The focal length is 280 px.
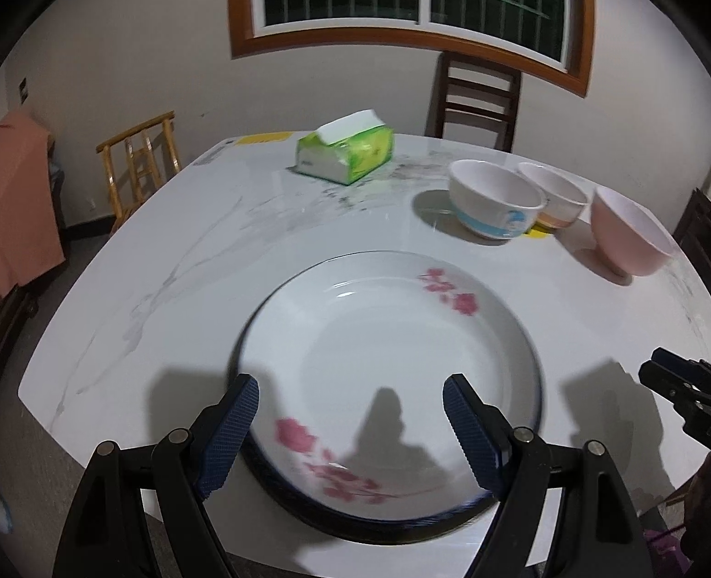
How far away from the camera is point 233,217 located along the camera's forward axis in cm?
32.3

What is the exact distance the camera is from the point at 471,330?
184mm

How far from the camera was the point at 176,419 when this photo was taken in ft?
0.502

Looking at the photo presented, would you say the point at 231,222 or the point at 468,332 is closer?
the point at 468,332

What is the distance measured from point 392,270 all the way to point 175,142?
141.3 cm

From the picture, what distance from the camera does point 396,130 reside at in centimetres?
102.7

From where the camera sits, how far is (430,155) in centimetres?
47.2

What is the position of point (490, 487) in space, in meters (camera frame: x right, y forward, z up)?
(0.041, 0.062, -0.059)

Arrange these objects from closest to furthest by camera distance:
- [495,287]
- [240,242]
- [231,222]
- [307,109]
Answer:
[495,287]
[240,242]
[231,222]
[307,109]

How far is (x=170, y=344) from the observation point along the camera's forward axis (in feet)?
0.641

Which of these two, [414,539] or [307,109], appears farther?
[307,109]

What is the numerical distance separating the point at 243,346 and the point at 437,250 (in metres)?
0.205

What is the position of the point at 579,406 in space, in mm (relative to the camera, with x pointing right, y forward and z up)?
(174, 153, -88)

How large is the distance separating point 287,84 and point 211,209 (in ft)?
2.967

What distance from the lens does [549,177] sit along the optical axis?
33.3cm

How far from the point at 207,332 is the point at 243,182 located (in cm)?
28.4

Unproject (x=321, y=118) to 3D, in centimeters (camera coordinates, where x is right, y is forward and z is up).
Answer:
(-13.8, 100.3, 70.1)

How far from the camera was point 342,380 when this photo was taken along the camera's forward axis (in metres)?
0.169

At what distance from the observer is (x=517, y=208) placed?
9.09 inches

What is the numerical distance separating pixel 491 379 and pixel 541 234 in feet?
0.831

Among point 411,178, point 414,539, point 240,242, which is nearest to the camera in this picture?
point 414,539

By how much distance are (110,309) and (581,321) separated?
1.601ft

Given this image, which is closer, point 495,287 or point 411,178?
point 495,287
